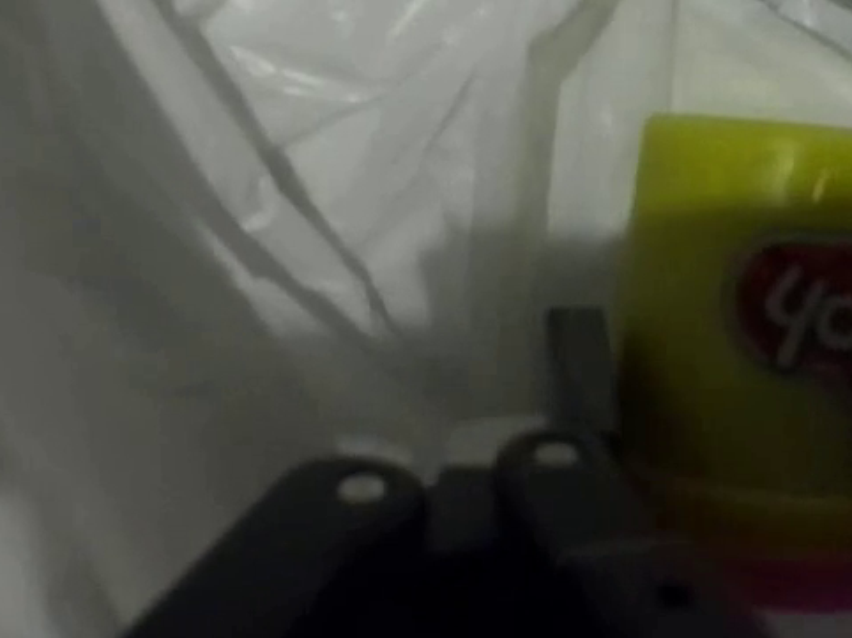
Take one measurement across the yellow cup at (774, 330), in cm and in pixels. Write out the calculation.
Actual span: about 6.0 cm
Opposite edges: (772, 123), (779, 612)
Span in pixels = sqrt((779 - 772)^2 + (612 - 123)^2) = 489 px
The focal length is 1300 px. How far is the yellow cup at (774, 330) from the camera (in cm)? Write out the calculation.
Distance = focal length * actual span / span in pixels = 1300 * 6.0 / 489 = 16.0 cm
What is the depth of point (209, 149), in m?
0.18
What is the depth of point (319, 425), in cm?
19.2
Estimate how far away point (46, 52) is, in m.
0.18
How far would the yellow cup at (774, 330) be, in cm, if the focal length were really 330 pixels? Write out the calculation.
Distance = focal length * actual span / span in pixels = 330 * 6.0 / 489 = 4.0 cm
